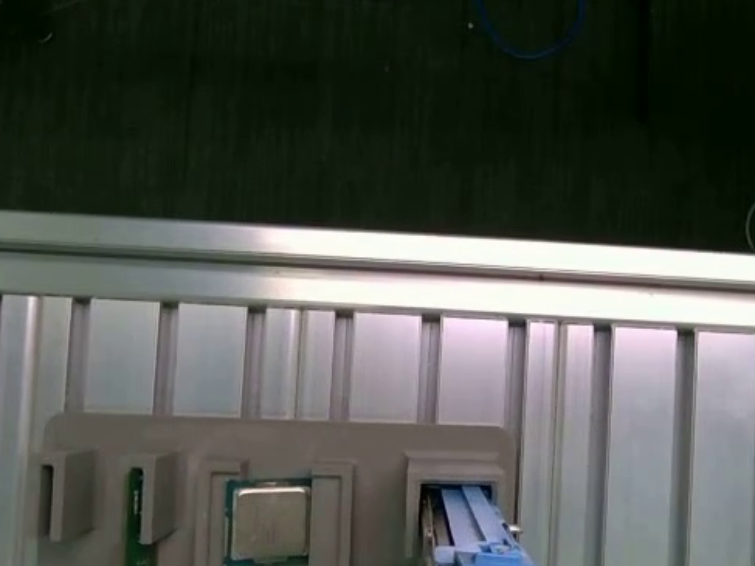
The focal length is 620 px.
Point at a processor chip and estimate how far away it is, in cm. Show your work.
Pixel: (265, 510)
Edges: (266, 481), (266, 565)
Apparent size = 565 - 481 = 84 px
Physical size ~ 3.6 cm
Depth = focal length * physical size / apparent size = 620 * 3.6 / 84 = 26.6 cm
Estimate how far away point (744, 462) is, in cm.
28.5
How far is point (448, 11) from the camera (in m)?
1.101
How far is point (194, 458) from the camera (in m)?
0.264
